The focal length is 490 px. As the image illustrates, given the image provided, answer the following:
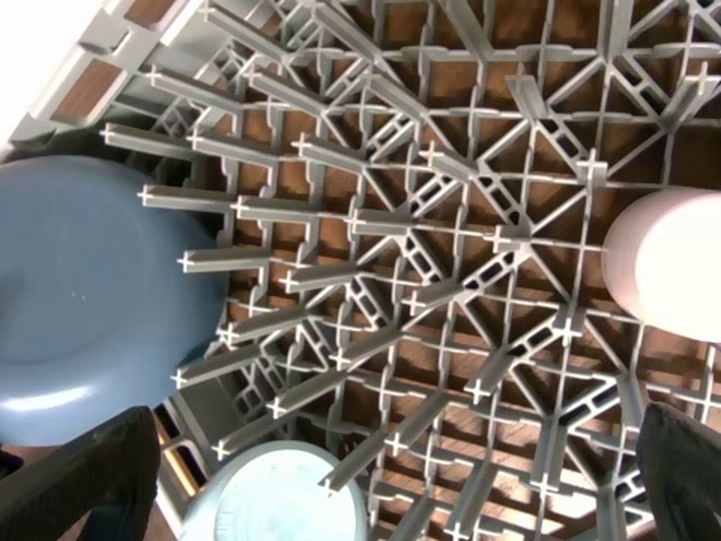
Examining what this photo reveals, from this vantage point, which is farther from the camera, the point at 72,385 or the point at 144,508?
the point at 72,385

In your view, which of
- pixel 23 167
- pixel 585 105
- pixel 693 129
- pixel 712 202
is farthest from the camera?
pixel 23 167

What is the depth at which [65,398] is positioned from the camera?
0.295 m

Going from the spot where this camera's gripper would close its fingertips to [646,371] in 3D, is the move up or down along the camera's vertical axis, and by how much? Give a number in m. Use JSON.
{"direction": "down", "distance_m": 0.026}

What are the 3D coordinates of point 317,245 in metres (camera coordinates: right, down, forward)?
(-0.031, -0.018, 0.367)

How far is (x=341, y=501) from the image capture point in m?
0.294

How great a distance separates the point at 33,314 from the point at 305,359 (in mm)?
171

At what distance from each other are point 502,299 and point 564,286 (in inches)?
1.52

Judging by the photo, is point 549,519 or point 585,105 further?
point 549,519

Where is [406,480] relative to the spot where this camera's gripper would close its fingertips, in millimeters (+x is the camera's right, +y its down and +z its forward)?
(26, 116, 254)

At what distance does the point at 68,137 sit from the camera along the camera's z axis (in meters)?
0.382

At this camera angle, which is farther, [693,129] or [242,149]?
[242,149]

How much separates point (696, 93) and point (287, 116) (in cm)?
26.6

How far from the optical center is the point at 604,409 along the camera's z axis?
276 millimetres

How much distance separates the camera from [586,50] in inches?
10.46

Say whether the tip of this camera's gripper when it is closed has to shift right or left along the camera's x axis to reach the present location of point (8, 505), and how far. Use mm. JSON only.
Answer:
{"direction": "left", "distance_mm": 52}

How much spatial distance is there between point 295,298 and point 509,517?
21.8 centimetres

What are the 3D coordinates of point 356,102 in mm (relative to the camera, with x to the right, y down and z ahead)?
(-2, -118, 343)

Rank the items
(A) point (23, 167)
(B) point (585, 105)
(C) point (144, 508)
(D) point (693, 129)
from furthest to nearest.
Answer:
(A) point (23, 167) → (B) point (585, 105) → (D) point (693, 129) → (C) point (144, 508)

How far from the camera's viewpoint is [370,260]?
0.345m

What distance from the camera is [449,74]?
31.3 centimetres

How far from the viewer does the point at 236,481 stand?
29.2cm

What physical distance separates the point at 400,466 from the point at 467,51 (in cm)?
28.5

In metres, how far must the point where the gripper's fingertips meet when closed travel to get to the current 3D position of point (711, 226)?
0.156

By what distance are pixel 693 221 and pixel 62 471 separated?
8.02 inches

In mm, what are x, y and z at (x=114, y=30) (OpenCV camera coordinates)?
(-158, -155, 327)

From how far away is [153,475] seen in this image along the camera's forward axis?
9.0cm
